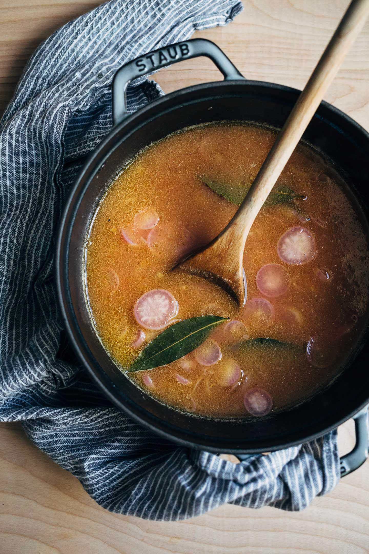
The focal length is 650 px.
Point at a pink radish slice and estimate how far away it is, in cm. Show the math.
Pixel: (155, 309)
Endpoints: (135, 319), (175, 298)
Size in the image = √((175 − 135)² + (319 − 298)²) = 45 px
Actual size ≈ 3.3 cm
Depth = focal length × actual size / size in the image = 650 × 3.3 / 45 = 47.7 cm
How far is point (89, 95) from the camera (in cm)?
52.0
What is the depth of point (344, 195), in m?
0.507
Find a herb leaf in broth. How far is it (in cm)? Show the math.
Pixel: (243, 190)
Endpoints: (198, 178), (303, 199)
Size in the image = √((303 − 198)² + (199 − 178)²) = 107 px
Actual size ≈ 8.1 cm
Depth = focal length × actual size / size in the image = 650 × 8.1 / 107 = 49.2 cm
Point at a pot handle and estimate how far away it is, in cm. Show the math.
Pixel: (165, 61)
Endpoints: (112, 87), (219, 48)
Size in the image = √((219 − 112)² + (87 − 48)²) = 114 px
Actual size ≈ 7.8 cm
Depth = focal length × actual size / size in the image = 650 × 7.8 / 114 = 44.5 cm
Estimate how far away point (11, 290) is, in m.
0.507
